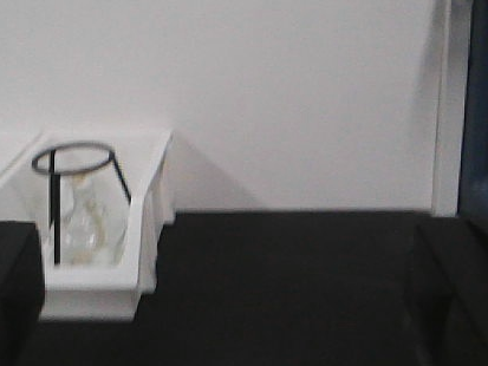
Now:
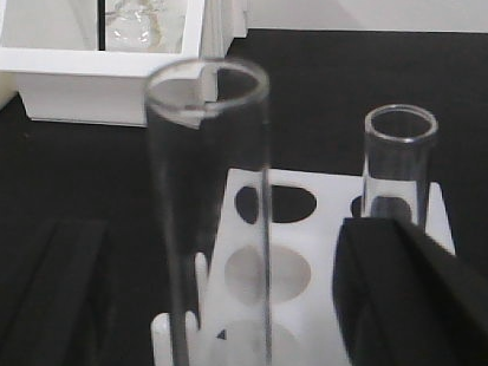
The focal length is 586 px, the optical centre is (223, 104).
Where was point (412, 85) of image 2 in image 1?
[304, 266]
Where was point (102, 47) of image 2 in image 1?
[57, 257]
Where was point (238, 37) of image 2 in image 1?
[167, 224]
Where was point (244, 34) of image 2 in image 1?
[172, 222]
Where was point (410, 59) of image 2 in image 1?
[303, 240]
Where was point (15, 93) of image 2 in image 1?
out of view
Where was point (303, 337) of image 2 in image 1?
out of view
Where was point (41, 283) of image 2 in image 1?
on the gripper
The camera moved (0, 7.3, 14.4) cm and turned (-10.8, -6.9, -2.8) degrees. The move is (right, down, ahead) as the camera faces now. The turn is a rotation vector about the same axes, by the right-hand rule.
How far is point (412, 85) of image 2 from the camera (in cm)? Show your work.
Same point in image 1: (304, 266)
Lens distortion: small
With the camera's turn undone = (304, 266) rotated by (10.8, 6.9, 2.8) degrees = (368, 159)
Parallax in y = 159 - 85 = 74 px
Pixels from centre = 159 - 104 = 55 px
Depth = (focal length · move down - pixels from centre · move ahead) / parallax = (586 · 7.3 - 55 · 14.4) / 74 = (4277.8 - 792) / 74 = 3485.8 / 74 = 47.1 cm
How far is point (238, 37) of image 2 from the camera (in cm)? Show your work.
Same point in image 1: (167, 224)
Lens distortion: small
With the camera's turn undone = (167, 224) rotated by (10.8, 6.9, 2.8) degrees = (235, 110)
Parallax in y = 110 - 37 = 73 px
Pixels from centre = 110 - 104 = 6 px
Depth = (focal length · move down - pixels from centre · move ahead) / parallax = (586 · 7.3 - 6 · 14.4) / 73 = (4277.8 - 86.4) / 73 = 4191.4 / 73 = 57.4 cm
